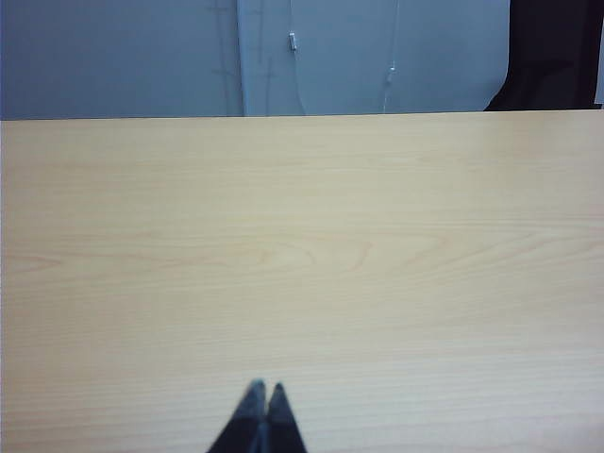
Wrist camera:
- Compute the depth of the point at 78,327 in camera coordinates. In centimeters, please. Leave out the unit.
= 30.8
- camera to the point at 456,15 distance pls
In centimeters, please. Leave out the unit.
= 187.3
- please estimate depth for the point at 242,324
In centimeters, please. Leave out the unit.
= 31.1
